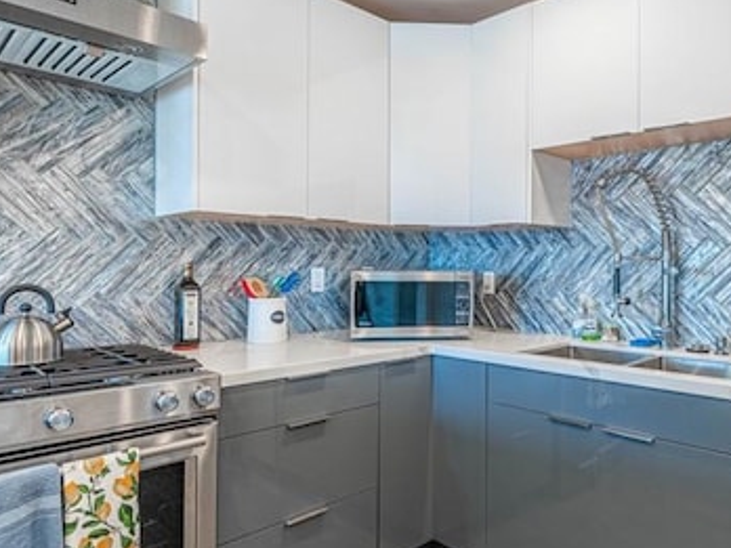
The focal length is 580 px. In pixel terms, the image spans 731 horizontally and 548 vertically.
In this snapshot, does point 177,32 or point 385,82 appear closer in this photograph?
point 177,32

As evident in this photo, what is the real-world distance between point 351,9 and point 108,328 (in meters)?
1.56

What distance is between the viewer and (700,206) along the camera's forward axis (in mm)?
2045

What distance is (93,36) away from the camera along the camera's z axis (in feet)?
5.68

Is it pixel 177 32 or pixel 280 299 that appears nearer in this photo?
pixel 177 32

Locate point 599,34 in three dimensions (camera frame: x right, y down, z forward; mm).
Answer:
(868, -885, 2027)

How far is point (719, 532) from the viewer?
1453 millimetres

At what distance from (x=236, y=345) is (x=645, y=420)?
5.03 feet

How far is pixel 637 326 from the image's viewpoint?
2249 mm

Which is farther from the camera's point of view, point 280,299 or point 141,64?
point 280,299

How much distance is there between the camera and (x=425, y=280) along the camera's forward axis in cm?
245

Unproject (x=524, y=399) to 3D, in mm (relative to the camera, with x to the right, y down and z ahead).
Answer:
(565, 443, 1984)

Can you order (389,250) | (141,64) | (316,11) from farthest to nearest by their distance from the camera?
1. (389,250)
2. (316,11)
3. (141,64)

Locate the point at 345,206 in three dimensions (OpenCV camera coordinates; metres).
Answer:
(-0.06, -0.28, 2.46)

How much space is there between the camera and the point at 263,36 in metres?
2.20

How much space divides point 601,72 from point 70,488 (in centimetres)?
204

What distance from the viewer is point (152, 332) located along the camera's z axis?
7.66 feet

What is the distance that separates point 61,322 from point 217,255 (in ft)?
2.37

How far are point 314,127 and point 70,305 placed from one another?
106cm

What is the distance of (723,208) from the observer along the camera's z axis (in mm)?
1978

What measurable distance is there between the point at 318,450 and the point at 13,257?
3.78 feet

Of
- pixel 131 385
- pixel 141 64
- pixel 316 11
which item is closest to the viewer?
pixel 131 385

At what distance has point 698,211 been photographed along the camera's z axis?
2052mm
